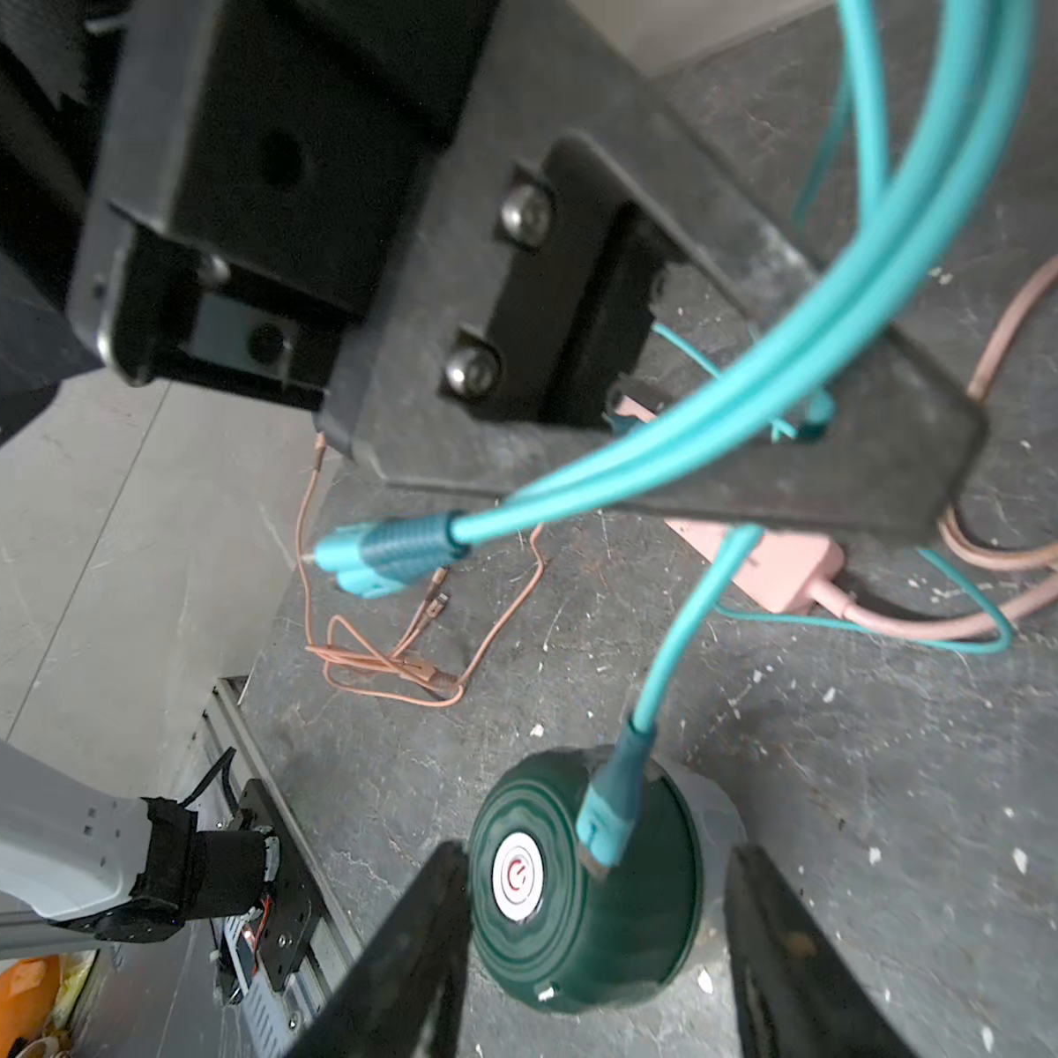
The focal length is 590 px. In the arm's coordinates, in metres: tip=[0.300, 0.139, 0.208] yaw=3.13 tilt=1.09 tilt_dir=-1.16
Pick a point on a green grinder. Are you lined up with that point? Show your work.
Green grinder: at (585, 942)
Where the gripper would land if it went straight down: (917, 866)
Offset right in the image ≈ -0.081 m
Offset up in the image ≈ -0.022 m
Image right, in the arm's axes = (cos(yaw), sin(yaw)) = (cos(3.13), sin(3.13)) = (-1.000, 0.012)
Image up, in the arm's axes = (-sin(yaw), cos(yaw)) = (-0.012, -1.000)
Move = offset right · image right + offset up · image up = -0.081 · (-1.000, 0.012) + (-0.022) · (-0.012, -1.000) = (0.081, 0.021) m
New position = tip + move = (0.300, 0.139) + (0.081, 0.021) = (0.381, 0.160) m
Distance to move = √(0.081² + 0.021²) = 0.084 m
Lined up (within 0.02 m)? 0.084 ≥ 0.02, so no
